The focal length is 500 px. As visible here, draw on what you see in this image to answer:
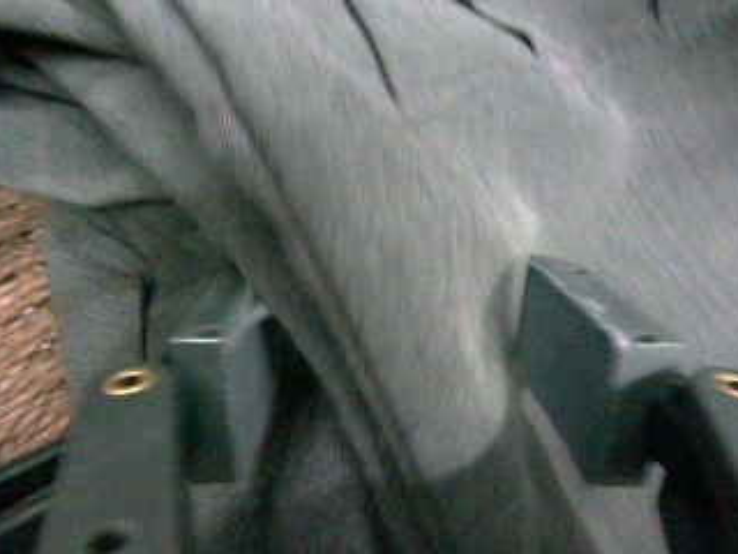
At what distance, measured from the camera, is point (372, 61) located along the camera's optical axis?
0.314 ft

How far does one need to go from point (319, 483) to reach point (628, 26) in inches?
5.09

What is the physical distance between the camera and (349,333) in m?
0.085

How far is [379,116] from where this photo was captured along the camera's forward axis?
8.9 cm

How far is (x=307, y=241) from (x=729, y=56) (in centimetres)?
12.1

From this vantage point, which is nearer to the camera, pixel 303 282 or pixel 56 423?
pixel 303 282

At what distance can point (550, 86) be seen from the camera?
12.2 cm

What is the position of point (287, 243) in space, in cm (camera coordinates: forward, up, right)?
(8.4, 0.6, -1.4)

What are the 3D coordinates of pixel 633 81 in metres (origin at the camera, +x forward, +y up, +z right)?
(0.130, 0.050, 0.068)

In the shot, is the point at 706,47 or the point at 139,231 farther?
the point at 706,47

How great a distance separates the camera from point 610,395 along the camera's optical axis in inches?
2.94

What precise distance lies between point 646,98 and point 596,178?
2.7 cm

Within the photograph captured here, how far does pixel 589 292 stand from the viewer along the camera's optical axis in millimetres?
89

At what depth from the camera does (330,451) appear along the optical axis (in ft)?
0.313

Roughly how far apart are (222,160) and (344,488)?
0.210 ft

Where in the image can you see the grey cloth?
(467, 174)

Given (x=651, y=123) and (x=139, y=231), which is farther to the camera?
(x=651, y=123)

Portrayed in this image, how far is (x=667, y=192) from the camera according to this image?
0.129 m
